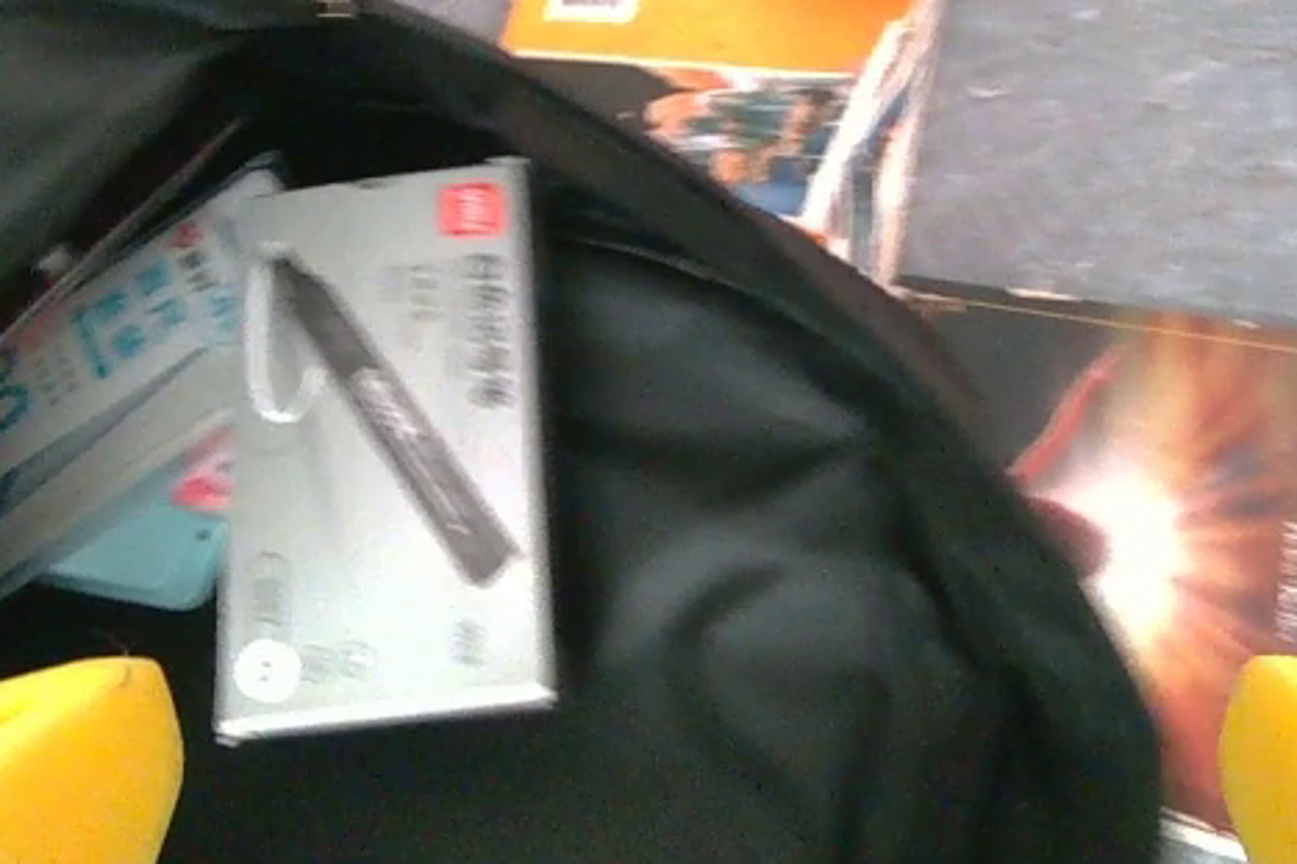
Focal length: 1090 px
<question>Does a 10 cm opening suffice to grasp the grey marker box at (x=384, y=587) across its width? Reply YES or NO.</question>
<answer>YES.</answer>
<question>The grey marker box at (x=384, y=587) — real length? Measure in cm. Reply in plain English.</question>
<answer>The maximum extent of the grey marker box at (x=384, y=587) is roughly 14.5 cm.</answer>
